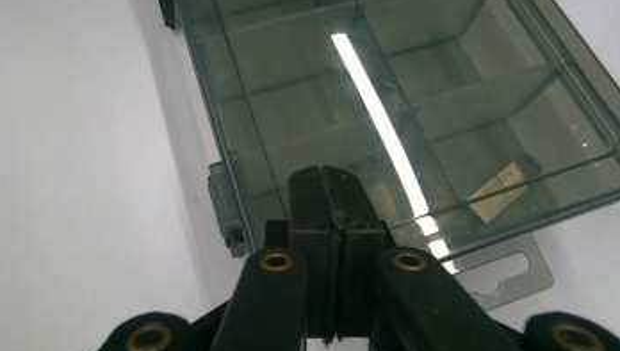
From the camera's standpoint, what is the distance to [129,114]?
0.556ft

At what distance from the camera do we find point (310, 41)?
0.158 m

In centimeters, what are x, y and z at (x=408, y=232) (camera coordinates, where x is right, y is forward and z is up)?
(2.8, 11.1, -1.6)

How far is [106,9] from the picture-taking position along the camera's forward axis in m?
0.190

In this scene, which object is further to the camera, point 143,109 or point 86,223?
point 143,109

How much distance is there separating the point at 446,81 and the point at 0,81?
208 mm

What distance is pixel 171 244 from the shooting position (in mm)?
151

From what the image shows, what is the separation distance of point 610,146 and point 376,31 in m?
0.096

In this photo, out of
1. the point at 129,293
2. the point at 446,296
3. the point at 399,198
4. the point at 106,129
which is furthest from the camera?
the point at 106,129

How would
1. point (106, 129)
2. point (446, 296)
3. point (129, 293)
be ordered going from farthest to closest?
point (106, 129) → point (129, 293) → point (446, 296)

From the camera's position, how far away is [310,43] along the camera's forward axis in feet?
0.520

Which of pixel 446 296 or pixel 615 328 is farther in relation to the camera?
pixel 615 328

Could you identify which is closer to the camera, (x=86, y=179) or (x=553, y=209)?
(x=553, y=209)

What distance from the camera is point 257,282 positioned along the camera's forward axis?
0.065 metres

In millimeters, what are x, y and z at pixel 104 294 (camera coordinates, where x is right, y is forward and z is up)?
(-78, 141, -45)

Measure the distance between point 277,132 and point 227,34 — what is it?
48 mm

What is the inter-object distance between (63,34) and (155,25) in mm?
45

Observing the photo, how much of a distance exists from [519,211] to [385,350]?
3.02 inches

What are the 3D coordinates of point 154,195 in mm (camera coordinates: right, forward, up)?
(-65, 157, -8)

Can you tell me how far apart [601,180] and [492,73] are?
80 millimetres

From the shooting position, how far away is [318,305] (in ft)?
0.259

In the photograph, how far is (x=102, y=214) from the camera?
0.500ft

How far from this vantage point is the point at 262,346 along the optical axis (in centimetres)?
5.2
